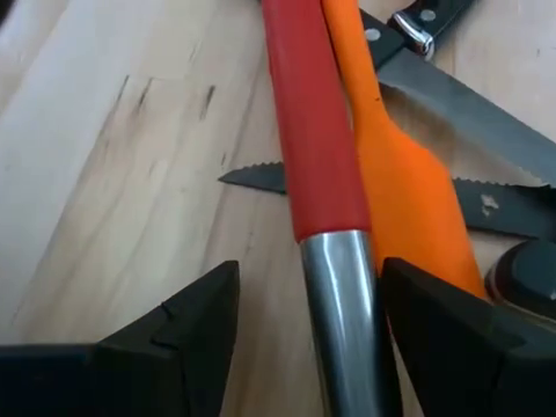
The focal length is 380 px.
(1) Would tapping the orange plastic utensil at pixel <396, 174> from the right move it closer to the middle of the image?
Solution: yes
(2) Someone sharing the camera's viewpoint is told to glance toward the orange plastic utensil at pixel <396, 174>. With 12 o'clock straight ahead, should they glance nearer 3 o'clock or 9 o'clock?
Solution: 3 o'clock
